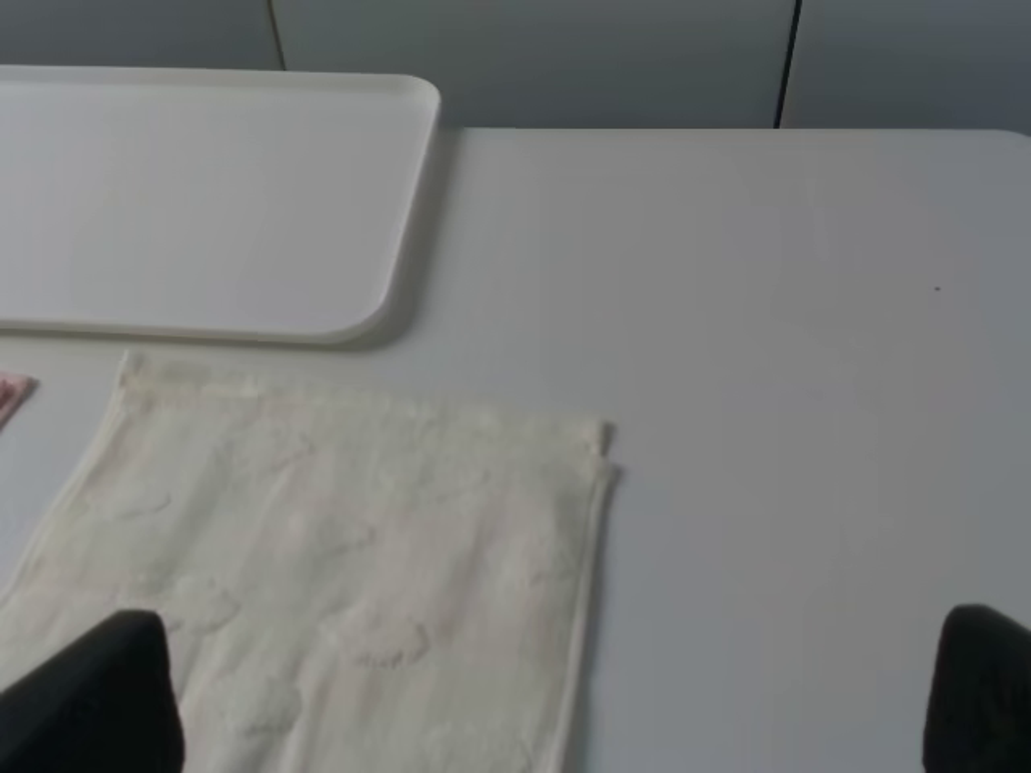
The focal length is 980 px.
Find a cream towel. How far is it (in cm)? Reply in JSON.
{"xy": [322, 596], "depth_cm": 42.1}
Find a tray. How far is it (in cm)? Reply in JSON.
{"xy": [210, 194], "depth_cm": 62.5}
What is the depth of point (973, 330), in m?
0.53
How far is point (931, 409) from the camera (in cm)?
48.9
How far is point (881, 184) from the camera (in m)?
0.61
